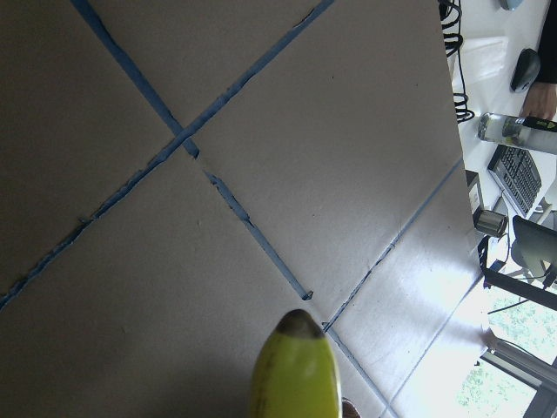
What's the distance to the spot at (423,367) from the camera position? 95.7 centimeters
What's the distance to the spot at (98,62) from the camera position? 30.2 centimeters
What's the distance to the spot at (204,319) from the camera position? 45.4 centimeters
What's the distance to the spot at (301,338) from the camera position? 17.9 centimeters
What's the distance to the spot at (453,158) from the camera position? 72.3 centimeters
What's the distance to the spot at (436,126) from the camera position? 64.8 centimeters
